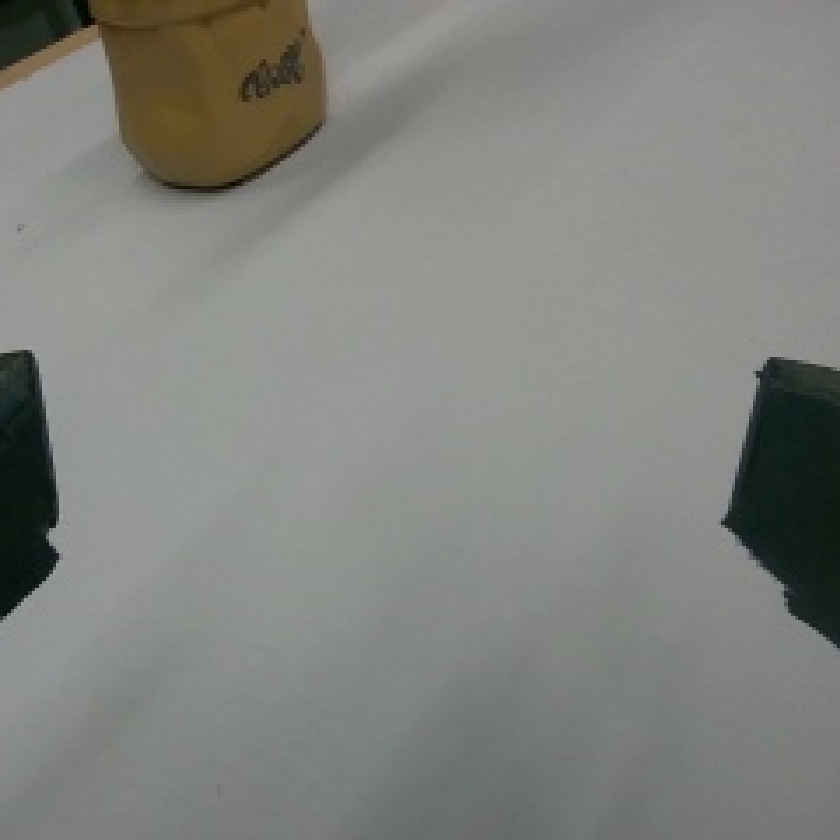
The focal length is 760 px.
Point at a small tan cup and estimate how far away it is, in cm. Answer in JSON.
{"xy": [211, 61], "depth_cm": 25.9}
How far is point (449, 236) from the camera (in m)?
0.245
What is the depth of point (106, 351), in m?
0.233
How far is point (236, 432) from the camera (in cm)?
19.9
